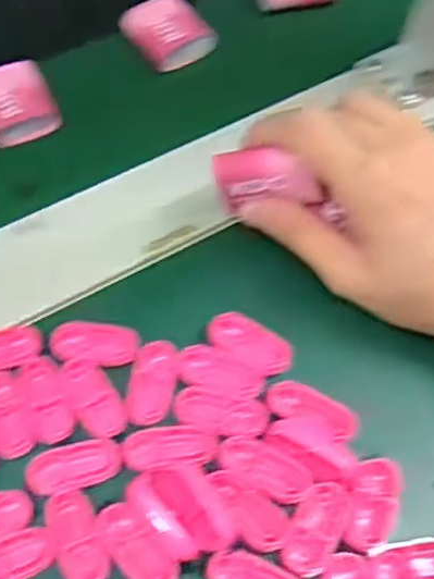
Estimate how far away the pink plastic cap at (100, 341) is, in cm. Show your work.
Edge pixels: (50, 337), (138, 350)
True size ≈ 3.7 cm
Size in pixels = sqrt((138 - 50)^2 + (350 - 337)^2) = 89 px
Focal length ≈ 690 px
Depth = focal length * true size / size in pixels = 690 * 3.7 / 89 = 28.7 cm
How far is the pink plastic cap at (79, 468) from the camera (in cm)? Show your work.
Edge pixels: (25, 478), (121, 455)
True size ≈ 3.7 cm
Size in pixels = sqrt((121 - 25)^2 + (478 - 455)^2) = 99 px
Depth = focal length * true size / size in pixels = 690 * 3.7 / 99 = 25.8 cm
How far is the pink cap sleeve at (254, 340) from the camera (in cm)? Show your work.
Edge pixels: (211, 320), (290, 366)
True size ≈ 3.8 cm
Size in pixels = sqrt((290 - 211)^2 + (366 - 320)^2) = 91 px
Depth = focal length * true size / size in pixels = 690 * 3.8 / 91 = 28.8 cm
